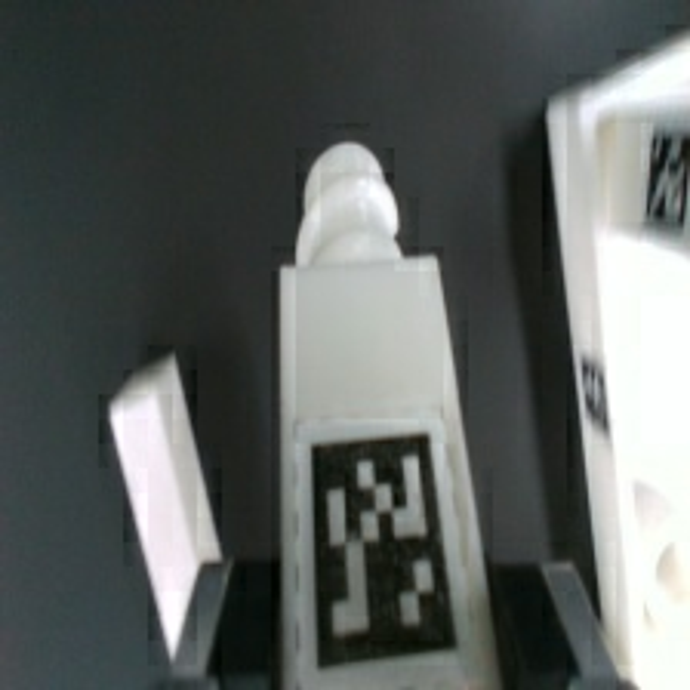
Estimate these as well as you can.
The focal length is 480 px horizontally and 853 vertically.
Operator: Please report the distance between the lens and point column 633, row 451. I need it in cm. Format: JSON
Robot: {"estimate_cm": 24.9}
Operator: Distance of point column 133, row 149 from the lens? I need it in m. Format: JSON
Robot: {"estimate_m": 0.222}
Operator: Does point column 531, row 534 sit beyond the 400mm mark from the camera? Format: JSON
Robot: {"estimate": false}
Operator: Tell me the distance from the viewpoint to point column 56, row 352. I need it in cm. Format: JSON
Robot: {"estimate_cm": 23.1}
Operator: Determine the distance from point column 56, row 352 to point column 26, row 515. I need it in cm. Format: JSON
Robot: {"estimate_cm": 5.1}
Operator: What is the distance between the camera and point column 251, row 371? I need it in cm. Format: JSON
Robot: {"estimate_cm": 23.7}
